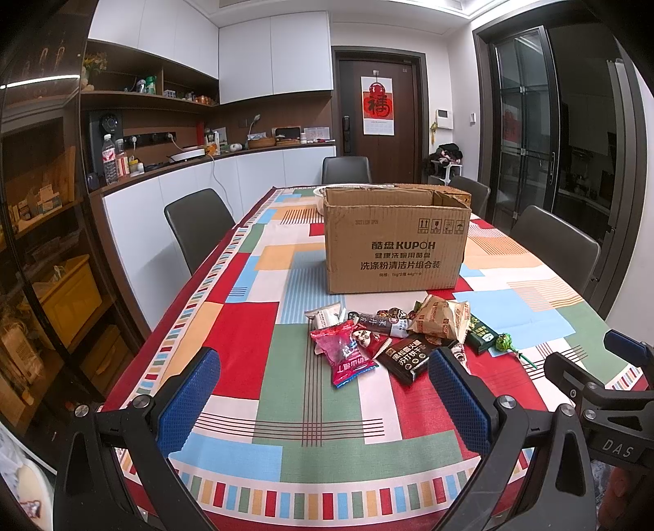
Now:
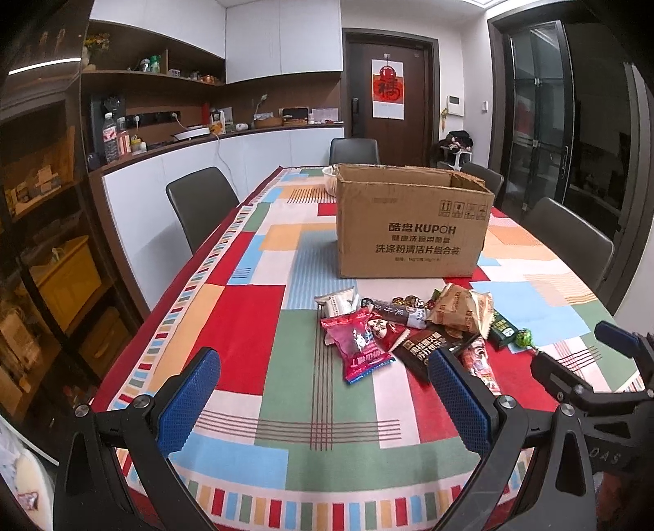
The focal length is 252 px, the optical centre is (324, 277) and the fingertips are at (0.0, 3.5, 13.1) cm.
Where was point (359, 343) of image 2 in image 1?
[345, 352]
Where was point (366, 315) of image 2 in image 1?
[351, 327]
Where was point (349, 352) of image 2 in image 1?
[336, 360]
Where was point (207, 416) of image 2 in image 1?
[207, 418]
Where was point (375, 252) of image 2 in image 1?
[360, 269]
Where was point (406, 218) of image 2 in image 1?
[387, 237]
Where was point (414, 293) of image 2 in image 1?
[397, 305]
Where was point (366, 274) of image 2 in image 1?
[354, 290]
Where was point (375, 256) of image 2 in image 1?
[360, 273]
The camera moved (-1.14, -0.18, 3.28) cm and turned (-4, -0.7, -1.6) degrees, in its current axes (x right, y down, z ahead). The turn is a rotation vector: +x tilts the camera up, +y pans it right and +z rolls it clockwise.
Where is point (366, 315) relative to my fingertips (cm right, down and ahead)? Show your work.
Match in image 1: (351, 327)
Lens distortion: too large to triangulate
Depth ≈ 27.0 cm
Right of the camera ≈ 4.6 cm
Down from the camera ≈ 4.2 cm
Offset = (right, down, depth) - fingertips = (4.6, 4.2, 27.0) - (0.0, 3.5, 13.1) = (4.6, 0.7, 13.9) cm
Is that point where the fingertips would close? no
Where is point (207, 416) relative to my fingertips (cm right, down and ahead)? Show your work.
Match in image 1: (207, 418)
Lens distortion: too large to triangulate
Depth ≈ 20.1 cm
Right of the camera ≈ -11.6 cm
Down from the camera ≈ 13.7 cm
Offset = (right, down, depth) - fingertips = (-11.6, 13.7, 20.1) - (0.0, 3.5, 13.1) = (-11.6, 10.2, 7.0) cm
Is that point where the fingertips would close? no
